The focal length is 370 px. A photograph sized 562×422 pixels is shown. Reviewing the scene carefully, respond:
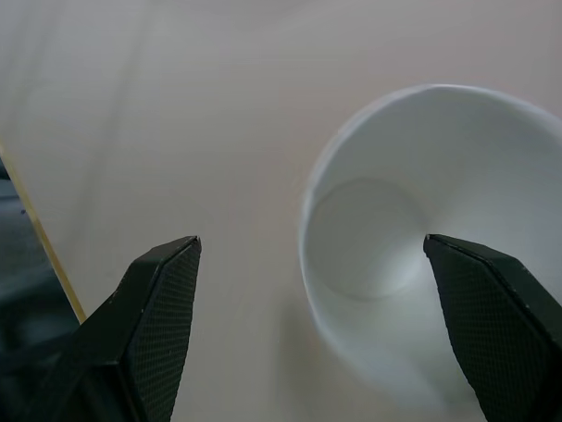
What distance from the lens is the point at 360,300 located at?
156 millimetres

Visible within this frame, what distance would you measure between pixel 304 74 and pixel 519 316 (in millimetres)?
145

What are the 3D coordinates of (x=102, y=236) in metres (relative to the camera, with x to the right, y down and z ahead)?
(-0.082, 0.012, 0.168)

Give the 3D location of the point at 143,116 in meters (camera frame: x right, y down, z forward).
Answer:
(-0.066, -0.045, 0.175)

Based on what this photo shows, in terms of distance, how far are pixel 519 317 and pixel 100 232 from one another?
163 millimetres

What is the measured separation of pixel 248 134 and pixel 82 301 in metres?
0.108

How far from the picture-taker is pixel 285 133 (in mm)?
173

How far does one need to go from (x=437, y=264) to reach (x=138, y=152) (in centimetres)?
13.9

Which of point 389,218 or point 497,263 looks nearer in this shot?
point 497,263

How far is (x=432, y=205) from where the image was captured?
156mm

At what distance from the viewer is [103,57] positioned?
0.582 feet

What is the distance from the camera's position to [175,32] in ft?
0.591

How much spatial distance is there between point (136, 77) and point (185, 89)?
0.081 feet

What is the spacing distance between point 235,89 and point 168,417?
14.6 cm

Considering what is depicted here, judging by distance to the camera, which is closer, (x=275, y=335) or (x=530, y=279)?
(x=530, y=279)

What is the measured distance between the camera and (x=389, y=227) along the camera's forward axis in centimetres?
15.8

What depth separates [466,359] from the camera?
82 mm

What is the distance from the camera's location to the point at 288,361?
0.151 m

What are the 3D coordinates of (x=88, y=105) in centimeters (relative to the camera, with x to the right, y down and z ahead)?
(-9.3, -5.1, 17.5)

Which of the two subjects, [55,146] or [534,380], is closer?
[534,380]

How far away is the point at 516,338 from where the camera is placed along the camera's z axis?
0.066m
